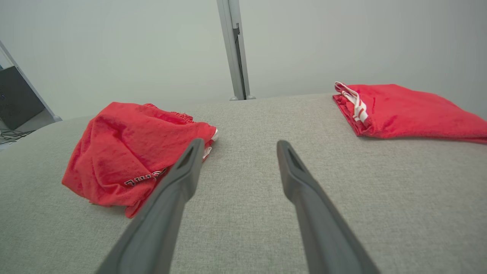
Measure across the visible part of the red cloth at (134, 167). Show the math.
True size ~ 12.7 cm
Edges: (119, 205), (158, 108)
Size in the image = sqrt((158 - 119)**2 + (205 - 108)**2) = 105 px
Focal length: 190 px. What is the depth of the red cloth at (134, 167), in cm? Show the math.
Distance from the camera = focal length * true size / size in the image = 190 * 12.7 / 105 = 23.0 cm
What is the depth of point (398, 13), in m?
0.552
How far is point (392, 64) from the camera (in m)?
0.635
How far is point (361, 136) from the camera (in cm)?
28.4
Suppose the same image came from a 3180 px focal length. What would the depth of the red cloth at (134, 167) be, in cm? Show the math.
Distance from the camera = focal length * true size / size in the image = 3180 * 12.7 / 105 = 384.6 cm
